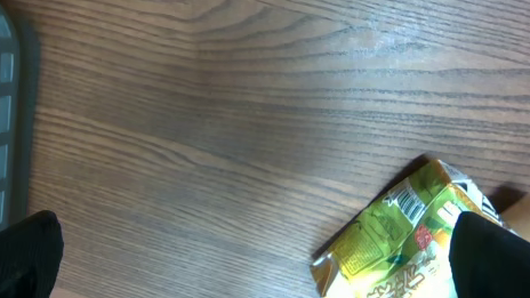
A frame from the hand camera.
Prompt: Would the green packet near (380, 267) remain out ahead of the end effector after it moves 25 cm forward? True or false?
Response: False.

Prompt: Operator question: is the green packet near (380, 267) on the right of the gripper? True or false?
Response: True.

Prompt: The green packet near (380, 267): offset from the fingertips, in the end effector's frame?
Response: Right by 9.2 cm / down by 14.5 cm / forward by 11.0 cm.

